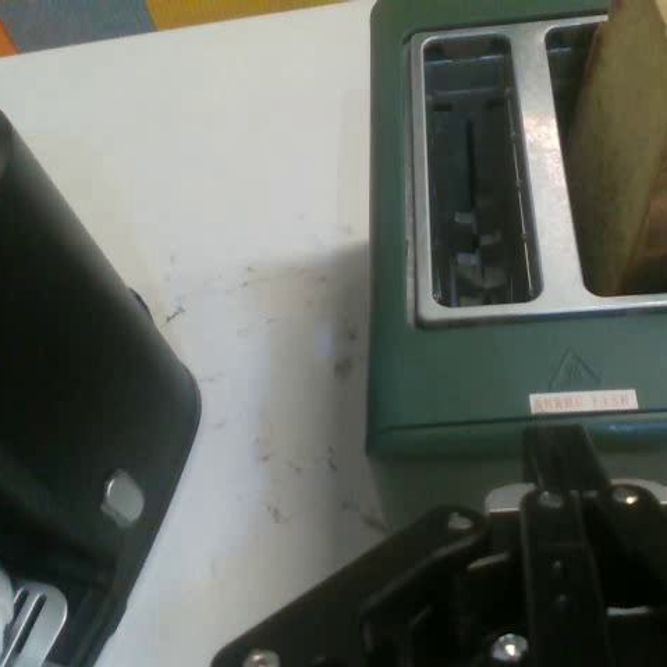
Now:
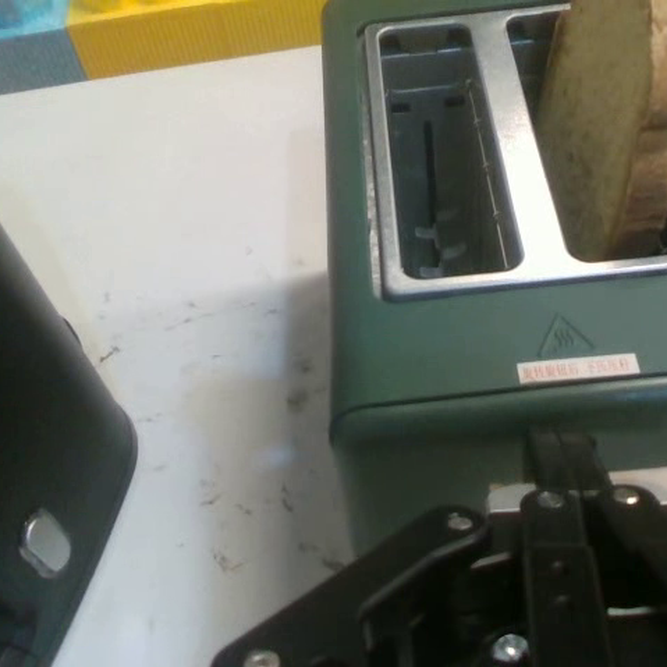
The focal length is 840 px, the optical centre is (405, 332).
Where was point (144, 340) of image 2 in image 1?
[205, 303]
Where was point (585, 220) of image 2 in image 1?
[609, 236]
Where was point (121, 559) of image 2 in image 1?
[187, 507]
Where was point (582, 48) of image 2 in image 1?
[616, 68]
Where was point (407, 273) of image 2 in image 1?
[438, 300]
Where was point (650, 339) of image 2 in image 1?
[651, 376]
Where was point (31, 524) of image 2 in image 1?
[110, 482]
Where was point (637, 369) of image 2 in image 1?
[635, 405]
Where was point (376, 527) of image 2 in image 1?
[405, 517]
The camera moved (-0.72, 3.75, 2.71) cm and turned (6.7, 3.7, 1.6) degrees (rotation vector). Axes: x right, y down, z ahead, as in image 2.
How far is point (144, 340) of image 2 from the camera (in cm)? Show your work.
Same point in image 1: (205, 303)
Lens distortion: small
Without the rotation = (205, 303) rotated by (-6.7, -3.7, -1.6) degrees = (147, 408)
Disparity in y = 408 − 340 = 68 px
Pixels from centre = 408 − 332 = 76 px
Depth = (focal length × move down − pixels from centre × move ahead) ÷ disparity = (840 × 3.75 − 76 × 2.71) ÷ 68 = (3150 − 205.96) ÷ 68 = 2944.04 ÷ 68 = 43.3 cm
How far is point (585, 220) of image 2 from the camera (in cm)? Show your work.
Same point in image 1: (609, 236)
Lens distortion: small
Without the rotation = (609, 236) rotated by (-6.7, -3.7, -1.6) degrees = (550, 330)
Disparity in y = 330 − 220 = 110 px
Pixels from centre = 330 − 332 = -2 px
Depth = (focal length × move down − pixels from centre × move ahead) ÷ disparity = (840 × 3.75 − (-2) × 2.71) ÷ 110 = (3150 − (-5.42)) ÷ 110 = 3155.42 ÷ 110 = 28.7 cm
